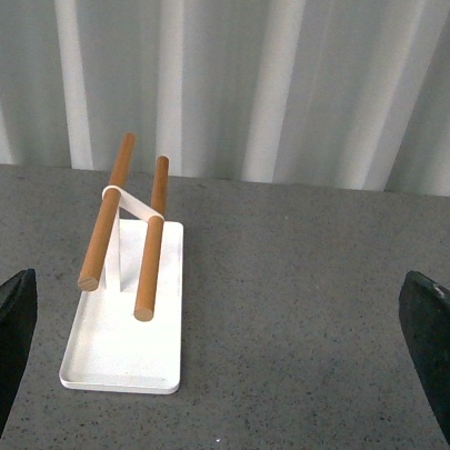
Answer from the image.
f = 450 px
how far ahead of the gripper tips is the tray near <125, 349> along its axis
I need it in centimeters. 21.5
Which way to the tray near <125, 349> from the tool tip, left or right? left
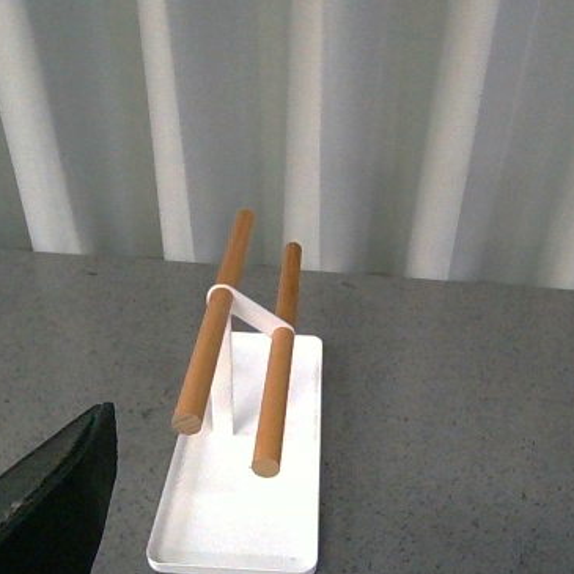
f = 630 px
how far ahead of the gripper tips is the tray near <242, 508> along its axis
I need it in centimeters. 22.1
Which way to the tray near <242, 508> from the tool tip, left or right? left
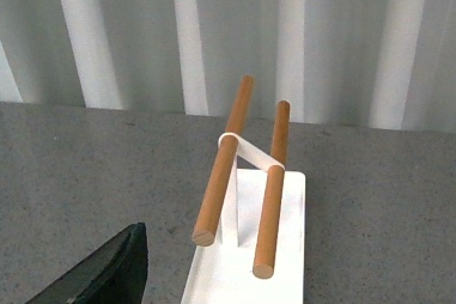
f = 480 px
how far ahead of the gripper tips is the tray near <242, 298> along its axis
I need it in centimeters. 22.7
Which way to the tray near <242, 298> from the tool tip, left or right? left
